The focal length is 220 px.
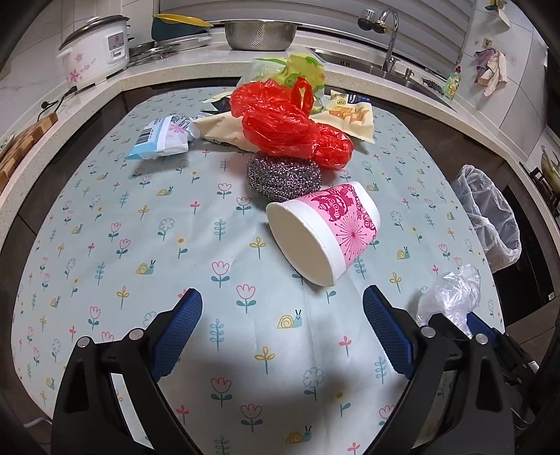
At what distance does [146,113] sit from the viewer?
361 millimetres

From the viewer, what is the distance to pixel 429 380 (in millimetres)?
42

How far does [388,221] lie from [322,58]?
0.898 metres

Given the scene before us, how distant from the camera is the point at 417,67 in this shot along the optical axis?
76.0cm

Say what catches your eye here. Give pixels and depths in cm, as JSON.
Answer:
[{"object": "paper cup", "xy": [326, 231], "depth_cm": 15.1}, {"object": "snack wrappers", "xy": [350, 116], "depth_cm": 29.8}, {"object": "steel scrubber", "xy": [284, 173], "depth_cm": 19.7}, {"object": "red plastic bag", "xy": [291, 123], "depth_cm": 17.6}]

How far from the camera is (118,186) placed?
22.5 centimetres

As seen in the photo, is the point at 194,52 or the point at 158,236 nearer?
the point at 158,236

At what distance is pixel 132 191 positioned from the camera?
0.219 m

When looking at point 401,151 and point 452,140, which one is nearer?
point 401,151

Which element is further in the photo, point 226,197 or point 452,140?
point 452,140

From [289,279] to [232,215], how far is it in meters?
0.086

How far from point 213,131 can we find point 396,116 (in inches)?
21.02

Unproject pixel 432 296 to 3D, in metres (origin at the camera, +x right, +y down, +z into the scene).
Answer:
(0.135, 0.062, 0.150)

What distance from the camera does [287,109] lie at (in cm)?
17.7

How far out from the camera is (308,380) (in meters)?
0.129

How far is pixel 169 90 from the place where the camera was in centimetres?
42.5

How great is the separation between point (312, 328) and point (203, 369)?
91 millimetres

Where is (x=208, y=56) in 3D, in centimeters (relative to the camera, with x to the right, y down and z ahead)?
(-20.7, -48.7, 44.4)
